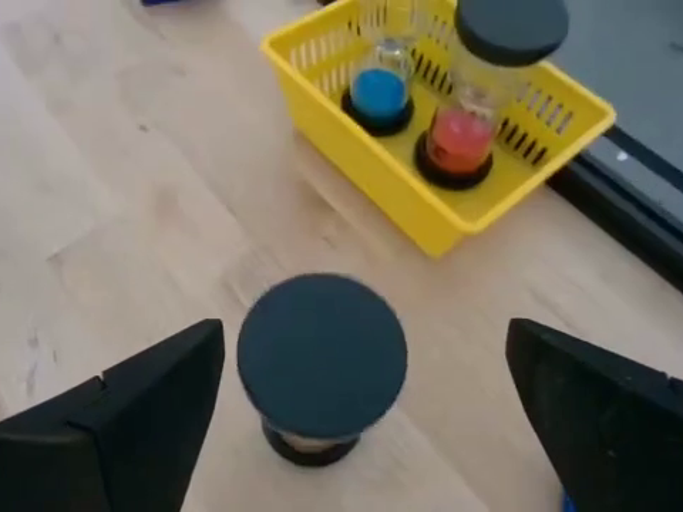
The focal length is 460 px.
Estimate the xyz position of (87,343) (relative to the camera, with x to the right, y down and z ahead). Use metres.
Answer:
(-0.123, 0.042, 0.216)

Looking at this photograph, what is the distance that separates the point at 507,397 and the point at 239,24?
30.0 centimetres

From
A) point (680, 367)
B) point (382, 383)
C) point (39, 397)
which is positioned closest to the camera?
point (382, 383)

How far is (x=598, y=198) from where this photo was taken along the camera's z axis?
0.852 ft

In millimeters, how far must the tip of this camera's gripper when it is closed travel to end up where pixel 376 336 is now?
14

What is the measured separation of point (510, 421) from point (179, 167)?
8.75 inches

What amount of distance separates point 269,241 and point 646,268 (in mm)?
207

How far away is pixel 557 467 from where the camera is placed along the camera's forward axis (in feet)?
0.30

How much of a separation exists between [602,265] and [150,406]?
0.26m

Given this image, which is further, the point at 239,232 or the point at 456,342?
the point at 239,232

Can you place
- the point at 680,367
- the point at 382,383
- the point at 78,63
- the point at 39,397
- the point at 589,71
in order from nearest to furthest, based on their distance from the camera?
the point at 382,383 < the point at 39,397 < the point at 680,367 < the point at 78,63 < the point at 589,71

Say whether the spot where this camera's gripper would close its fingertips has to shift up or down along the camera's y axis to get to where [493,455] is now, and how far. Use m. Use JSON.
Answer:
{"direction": "down", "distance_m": 0.070}

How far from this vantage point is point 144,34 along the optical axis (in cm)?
31.9

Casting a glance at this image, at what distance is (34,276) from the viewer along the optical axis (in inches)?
9.04

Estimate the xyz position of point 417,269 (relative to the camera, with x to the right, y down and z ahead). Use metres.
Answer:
(0.040, 0.007, 0.248)

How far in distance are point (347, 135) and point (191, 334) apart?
154 mm

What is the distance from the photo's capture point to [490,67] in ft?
0.68

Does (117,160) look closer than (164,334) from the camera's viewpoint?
No

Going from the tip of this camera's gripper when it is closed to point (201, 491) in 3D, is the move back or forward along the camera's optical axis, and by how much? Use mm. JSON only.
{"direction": "forward", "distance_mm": 81}

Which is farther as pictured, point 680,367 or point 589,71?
point 589,71

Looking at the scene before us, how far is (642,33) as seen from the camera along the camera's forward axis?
1.69 metres

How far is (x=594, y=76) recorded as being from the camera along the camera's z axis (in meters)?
1.57

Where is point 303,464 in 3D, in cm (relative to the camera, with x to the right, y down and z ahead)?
(-1.7, 9.0, 19.8)

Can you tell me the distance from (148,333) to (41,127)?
0.16 metres

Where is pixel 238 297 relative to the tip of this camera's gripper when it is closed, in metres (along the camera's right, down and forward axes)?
(-0.058, 0.003, 0.123)

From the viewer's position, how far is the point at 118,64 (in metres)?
0.30

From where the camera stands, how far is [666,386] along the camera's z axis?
7.3 centimetres
